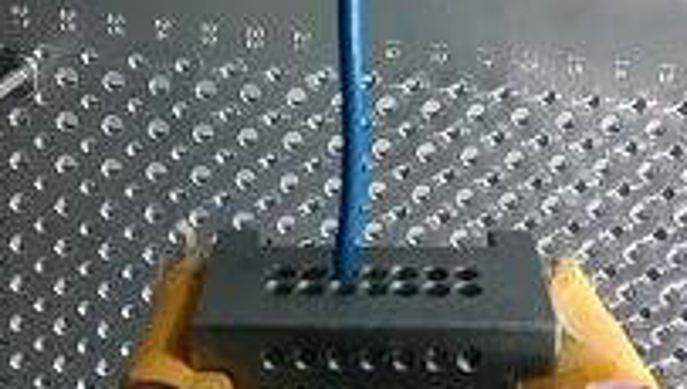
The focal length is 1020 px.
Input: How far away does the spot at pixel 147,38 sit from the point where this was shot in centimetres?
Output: about 43.7 cm
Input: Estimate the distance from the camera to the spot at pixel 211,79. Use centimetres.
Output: about 44.3 cm
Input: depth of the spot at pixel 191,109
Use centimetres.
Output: about 44.8 cm
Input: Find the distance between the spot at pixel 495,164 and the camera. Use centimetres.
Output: about 45.5 cm
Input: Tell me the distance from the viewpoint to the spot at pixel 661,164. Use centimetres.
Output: about 45.5 cm
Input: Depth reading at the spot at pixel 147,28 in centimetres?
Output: about 43.6 cm
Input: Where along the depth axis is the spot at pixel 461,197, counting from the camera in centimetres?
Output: about 46.4 cm
